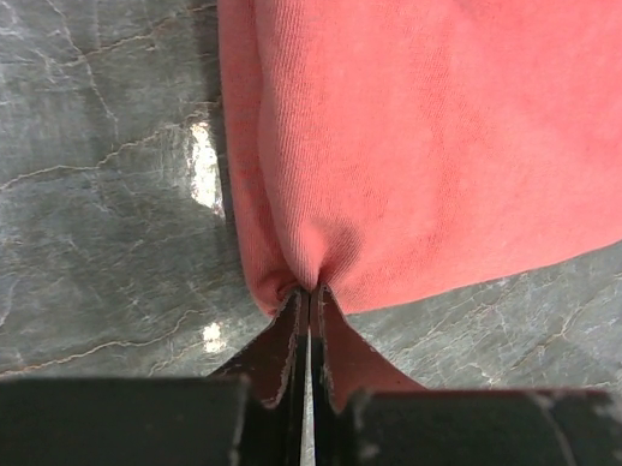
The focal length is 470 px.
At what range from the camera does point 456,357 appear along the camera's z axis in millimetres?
208

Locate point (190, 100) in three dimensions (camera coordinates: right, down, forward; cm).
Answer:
(-3.2, -3.5, 12.5)

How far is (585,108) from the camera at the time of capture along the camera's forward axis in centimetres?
16.6

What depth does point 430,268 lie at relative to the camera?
0.505ft

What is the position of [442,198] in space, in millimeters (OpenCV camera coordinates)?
(41, -11, 145)

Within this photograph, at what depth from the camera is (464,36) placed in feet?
0.44

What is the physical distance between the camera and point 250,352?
0.09 m

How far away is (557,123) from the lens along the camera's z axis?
0.526ft

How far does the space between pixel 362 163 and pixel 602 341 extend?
22.2 cm

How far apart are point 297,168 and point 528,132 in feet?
0.27

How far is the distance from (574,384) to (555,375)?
0.03 metres

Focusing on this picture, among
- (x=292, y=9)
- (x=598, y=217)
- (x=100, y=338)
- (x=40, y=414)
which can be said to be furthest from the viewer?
(x=598, y=217)

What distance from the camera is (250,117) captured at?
12.6 cm

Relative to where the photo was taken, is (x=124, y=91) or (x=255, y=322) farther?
(x=255, y=322)

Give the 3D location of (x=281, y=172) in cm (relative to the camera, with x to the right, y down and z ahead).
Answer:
(-0.8, -1.6, 12.2)

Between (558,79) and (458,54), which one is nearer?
(458,54)

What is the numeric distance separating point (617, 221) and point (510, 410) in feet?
0.66

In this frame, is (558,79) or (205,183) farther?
(558,79)

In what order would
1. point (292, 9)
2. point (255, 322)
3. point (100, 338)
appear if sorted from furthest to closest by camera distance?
point (255, 322)
point (100, 338)
point (292, 9)

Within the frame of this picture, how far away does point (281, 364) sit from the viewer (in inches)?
3.33

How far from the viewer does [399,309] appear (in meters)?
0.18

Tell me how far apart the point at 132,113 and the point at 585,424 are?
0.382ft
